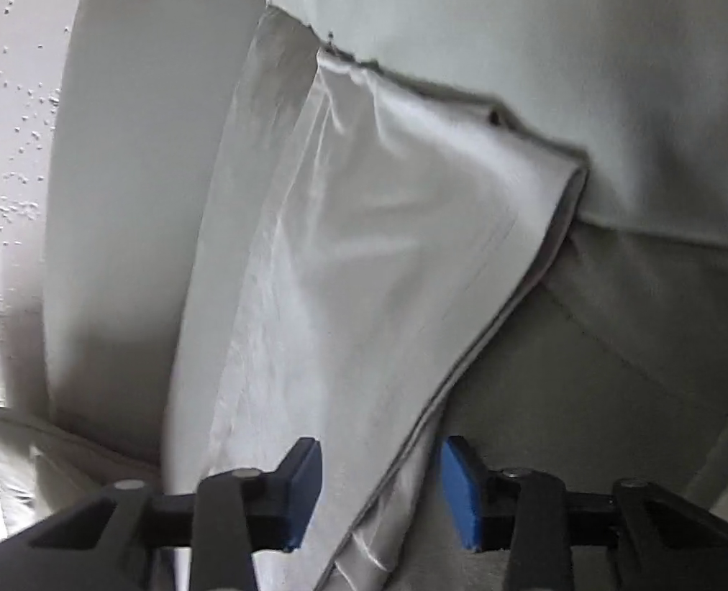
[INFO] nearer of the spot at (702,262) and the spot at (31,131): spot at (702,262)
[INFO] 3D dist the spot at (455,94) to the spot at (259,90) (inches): 14.3
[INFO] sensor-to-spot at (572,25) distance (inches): 4.5
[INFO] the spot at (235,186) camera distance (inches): 20.7
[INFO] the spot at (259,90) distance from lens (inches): 19.2
